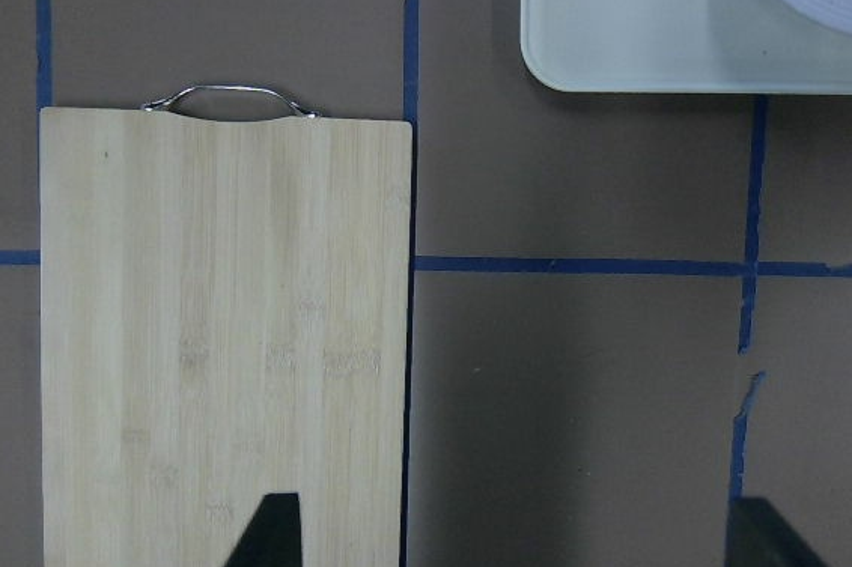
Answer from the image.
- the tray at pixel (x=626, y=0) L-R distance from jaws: right: 0.104 metres
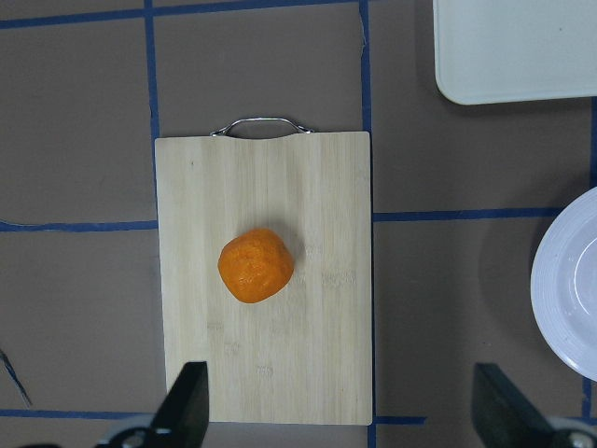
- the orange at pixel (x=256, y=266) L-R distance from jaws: left: 0.057 metres
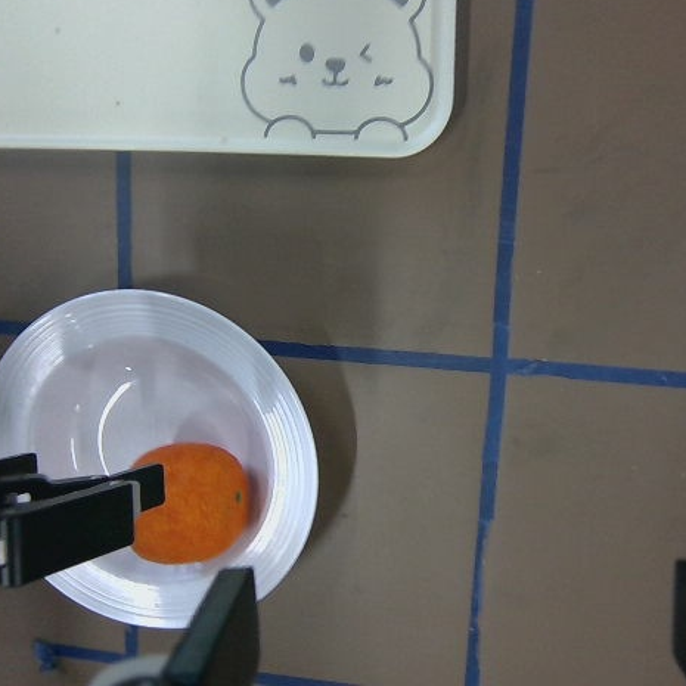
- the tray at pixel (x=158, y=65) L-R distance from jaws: left: 0.167 metres
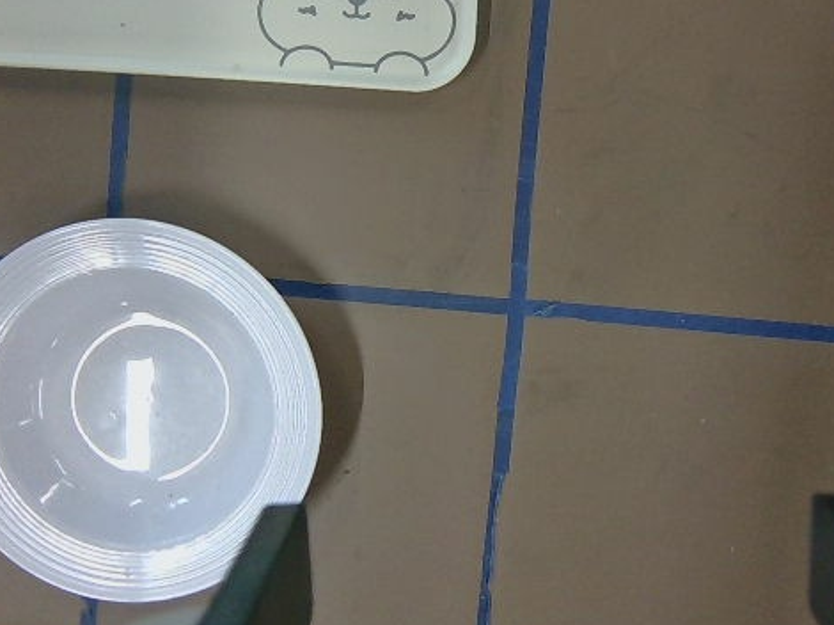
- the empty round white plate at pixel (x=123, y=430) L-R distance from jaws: left: 0.237 metres
